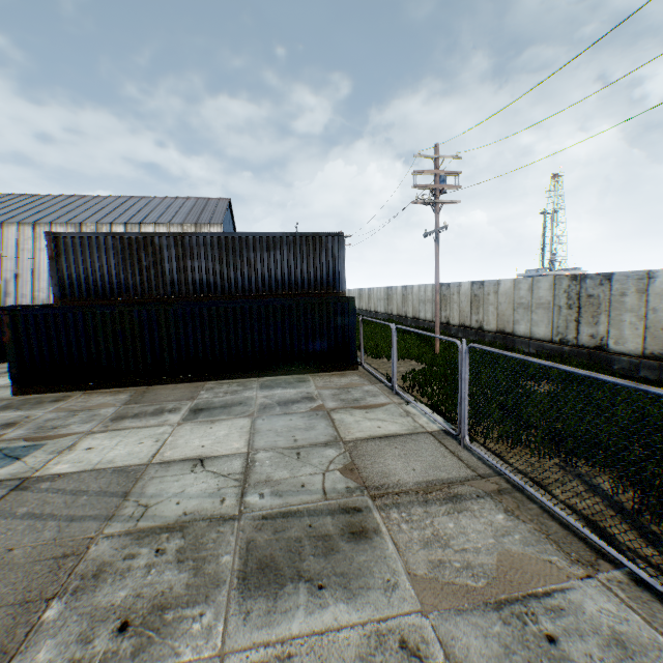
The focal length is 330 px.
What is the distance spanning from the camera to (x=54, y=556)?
13.8 ft

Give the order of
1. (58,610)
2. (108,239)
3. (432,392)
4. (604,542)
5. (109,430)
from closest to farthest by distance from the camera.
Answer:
1. (58,610)
2. (604,542)
3. (109,430)
4. (432,392)
5. (108,239)

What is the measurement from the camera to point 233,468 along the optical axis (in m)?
6.22

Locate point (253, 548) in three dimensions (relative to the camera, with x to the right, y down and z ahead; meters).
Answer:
(-1.00, 2.78, 4.25)

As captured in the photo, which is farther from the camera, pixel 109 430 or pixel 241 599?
pixel 109 430

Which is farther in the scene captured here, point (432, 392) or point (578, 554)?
point (432, 392)

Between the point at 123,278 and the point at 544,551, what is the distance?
15.9 meters

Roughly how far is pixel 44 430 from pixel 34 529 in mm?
4729

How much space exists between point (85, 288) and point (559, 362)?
19.4 m

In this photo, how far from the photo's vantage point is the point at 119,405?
10.1 metres

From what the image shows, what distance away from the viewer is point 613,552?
3773 millimetres

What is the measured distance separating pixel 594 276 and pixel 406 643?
14314 millimetres

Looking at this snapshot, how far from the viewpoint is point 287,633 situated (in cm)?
318

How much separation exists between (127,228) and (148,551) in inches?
1580

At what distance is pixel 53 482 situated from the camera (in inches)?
235

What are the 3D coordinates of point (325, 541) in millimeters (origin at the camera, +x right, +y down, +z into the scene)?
(-75, 2744, 4336)

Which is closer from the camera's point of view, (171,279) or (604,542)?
(604,542)

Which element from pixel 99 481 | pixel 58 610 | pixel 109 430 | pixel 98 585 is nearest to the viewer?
pixel 58 610

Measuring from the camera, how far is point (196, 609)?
3.45 meters

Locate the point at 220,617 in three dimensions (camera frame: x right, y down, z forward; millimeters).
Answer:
(-1125, 2894, 3350)

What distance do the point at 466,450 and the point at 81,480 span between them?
7.27m

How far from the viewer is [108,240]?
13742 millimetres

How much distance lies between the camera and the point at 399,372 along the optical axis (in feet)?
45.3
